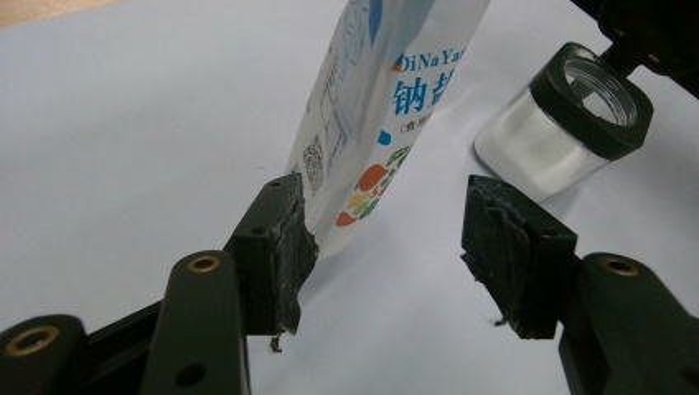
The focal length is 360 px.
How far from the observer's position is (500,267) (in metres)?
0.086

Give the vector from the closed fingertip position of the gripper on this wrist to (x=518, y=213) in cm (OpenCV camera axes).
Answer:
(2.9, 0.2, -3.0)

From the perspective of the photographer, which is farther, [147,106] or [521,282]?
[147,106]

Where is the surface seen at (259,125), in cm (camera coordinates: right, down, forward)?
(-5.8, -4.7, 23.2)

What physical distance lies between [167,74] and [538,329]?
0.801 ft

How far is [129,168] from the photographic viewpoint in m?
0.193

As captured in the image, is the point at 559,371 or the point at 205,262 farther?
the point at 559,371

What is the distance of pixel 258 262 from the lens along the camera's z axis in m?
0.074

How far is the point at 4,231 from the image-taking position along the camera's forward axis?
16.2cm

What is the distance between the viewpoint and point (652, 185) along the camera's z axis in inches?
13.32

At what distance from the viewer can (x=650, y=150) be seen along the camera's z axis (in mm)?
366

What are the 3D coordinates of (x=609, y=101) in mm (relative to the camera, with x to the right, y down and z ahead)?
(177, -66, 241)

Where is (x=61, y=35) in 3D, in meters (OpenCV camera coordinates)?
(-0.177, -0.100, 0.219)

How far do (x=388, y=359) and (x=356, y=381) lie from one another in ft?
0.066

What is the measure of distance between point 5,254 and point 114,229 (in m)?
0.041

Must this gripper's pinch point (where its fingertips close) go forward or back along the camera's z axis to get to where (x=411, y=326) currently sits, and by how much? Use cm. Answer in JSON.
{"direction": "forward", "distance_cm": 8.7}

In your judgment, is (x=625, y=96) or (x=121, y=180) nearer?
(x=121, y=180)

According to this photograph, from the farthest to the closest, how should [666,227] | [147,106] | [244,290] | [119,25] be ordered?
[666,227] → [119,25] → [147,106] → [244,290]

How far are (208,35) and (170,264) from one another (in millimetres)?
170

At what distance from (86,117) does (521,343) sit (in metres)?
0.286

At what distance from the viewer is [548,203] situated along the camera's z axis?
282mm

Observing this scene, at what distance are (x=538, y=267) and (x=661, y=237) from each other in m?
0.327

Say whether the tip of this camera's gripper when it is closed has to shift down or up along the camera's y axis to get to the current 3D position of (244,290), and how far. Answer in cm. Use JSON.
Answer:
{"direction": "down", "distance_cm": 1.7}

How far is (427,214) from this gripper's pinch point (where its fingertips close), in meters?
0.135

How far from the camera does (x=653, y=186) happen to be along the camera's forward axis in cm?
33.7

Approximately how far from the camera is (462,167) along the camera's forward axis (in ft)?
0.888

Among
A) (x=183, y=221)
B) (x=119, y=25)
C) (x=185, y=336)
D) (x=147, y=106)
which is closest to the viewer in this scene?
(x=185, y=336)
